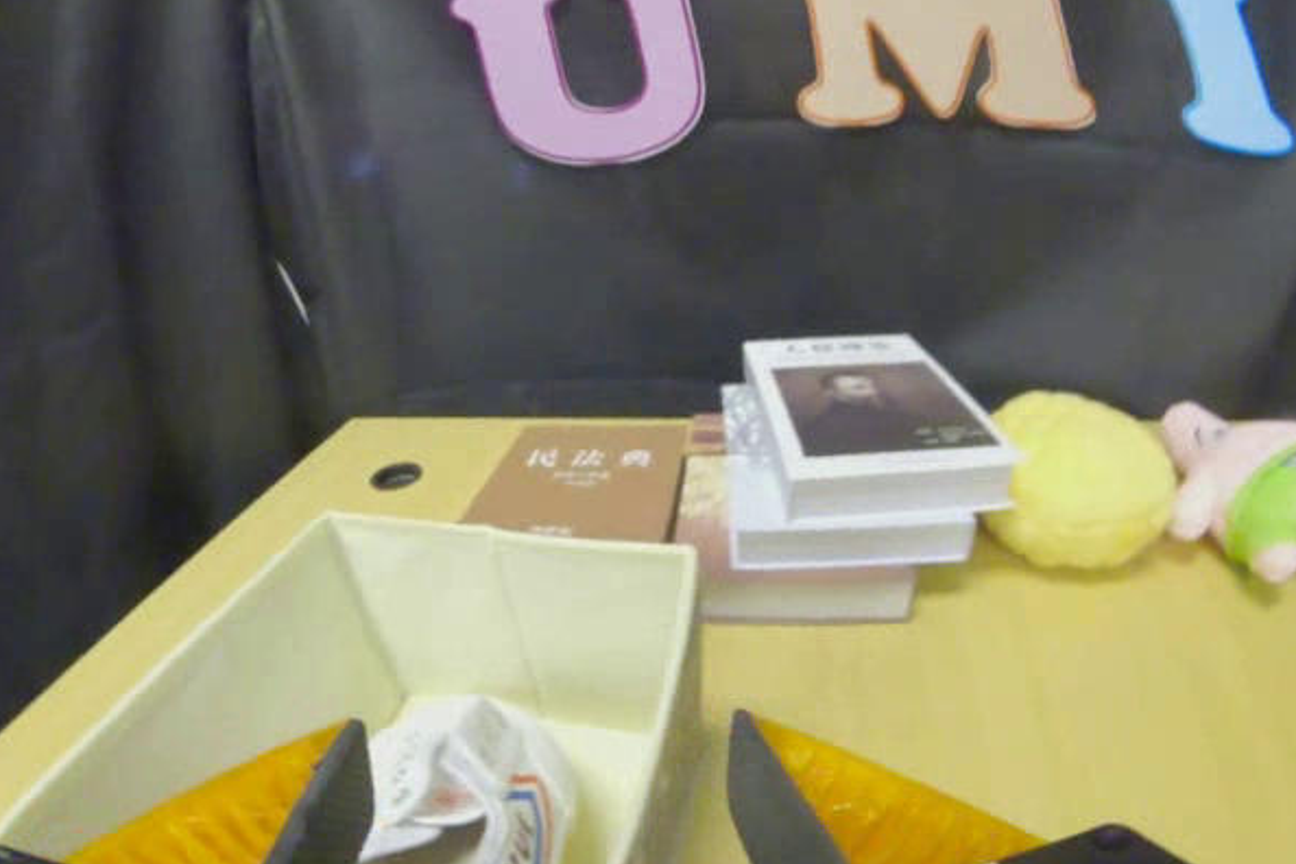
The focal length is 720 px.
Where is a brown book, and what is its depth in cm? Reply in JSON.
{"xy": [581, 483], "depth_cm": 59.7}
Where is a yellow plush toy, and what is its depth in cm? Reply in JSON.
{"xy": [1085, 481], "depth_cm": 40.7}
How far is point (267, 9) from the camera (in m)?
0.76
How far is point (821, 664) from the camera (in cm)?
41.6
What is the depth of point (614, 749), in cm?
35.8
